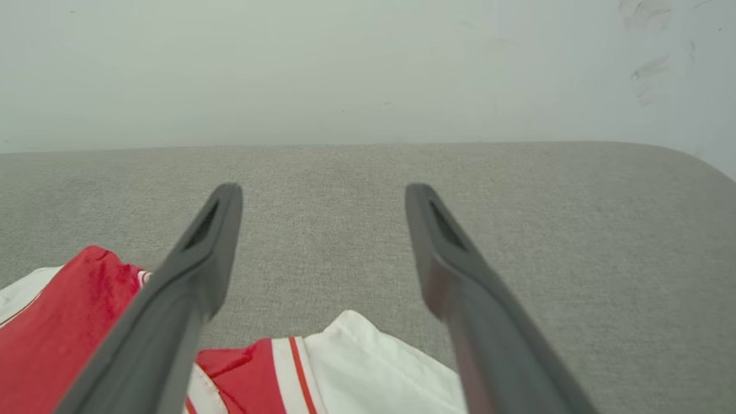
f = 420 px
What is the distance between the camera and the spot at pixel [525, 0]? No need to be exact.
~0.56 m.
What is the distance between the camera and the spot at pixel [316, 175]? No need to be exact.
~0.43 m.
What is the distance between the camera and the spot at pixel [365, 34]? No need to be exact.
~0.59 m.
What is the distance between the camera and the spot at pixel [140, 312]? No need to be exact.
~0.07 m.
What is the distance between the camera and the spot at pixel [213, 351]? No need to be exact.
~0.27 m.
